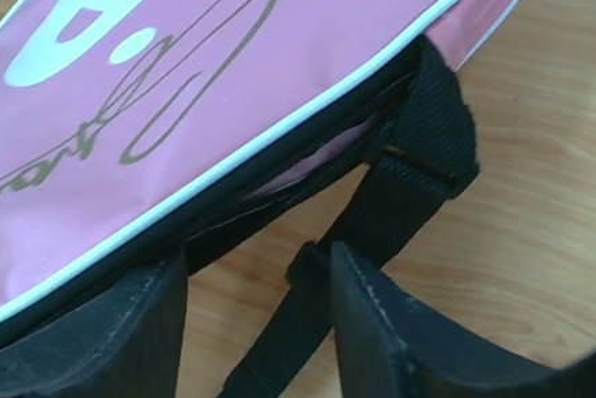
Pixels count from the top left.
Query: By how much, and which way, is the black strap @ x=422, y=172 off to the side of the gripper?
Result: Looks like 43 mm to the right.
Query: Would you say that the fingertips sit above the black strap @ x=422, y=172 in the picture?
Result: No.
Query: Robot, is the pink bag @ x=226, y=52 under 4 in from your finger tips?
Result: yes
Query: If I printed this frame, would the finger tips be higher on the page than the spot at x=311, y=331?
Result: Yes.
